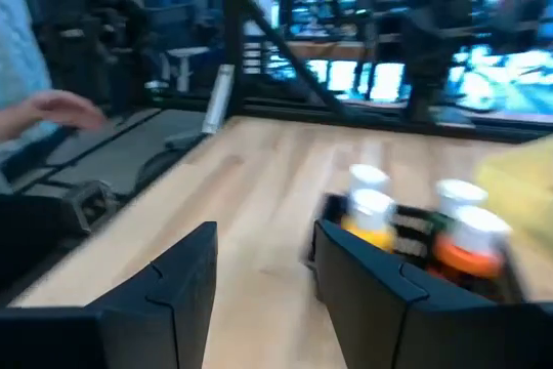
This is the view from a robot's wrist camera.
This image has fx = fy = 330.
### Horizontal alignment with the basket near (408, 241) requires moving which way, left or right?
right

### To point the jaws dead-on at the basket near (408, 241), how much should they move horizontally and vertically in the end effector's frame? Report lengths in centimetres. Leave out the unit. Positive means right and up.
15.3, -11.2

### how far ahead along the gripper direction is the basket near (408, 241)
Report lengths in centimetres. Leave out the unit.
18.9

